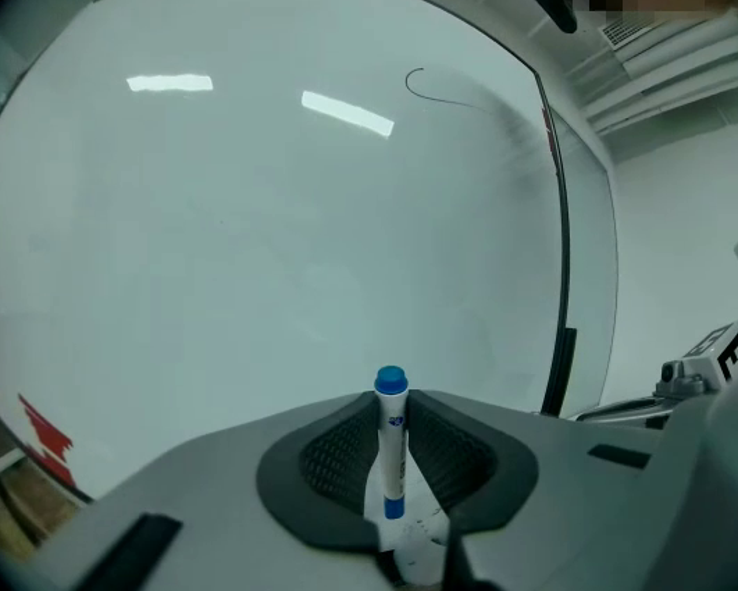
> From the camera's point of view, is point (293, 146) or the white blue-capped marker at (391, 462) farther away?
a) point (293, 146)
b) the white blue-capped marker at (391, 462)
a)
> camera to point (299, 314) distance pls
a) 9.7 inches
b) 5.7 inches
b)
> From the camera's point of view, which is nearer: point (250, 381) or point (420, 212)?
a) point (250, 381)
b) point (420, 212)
a)
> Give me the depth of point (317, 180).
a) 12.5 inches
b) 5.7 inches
b)
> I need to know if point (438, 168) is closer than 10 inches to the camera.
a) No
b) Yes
b)
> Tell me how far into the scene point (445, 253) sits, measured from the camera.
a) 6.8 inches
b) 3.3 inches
a)
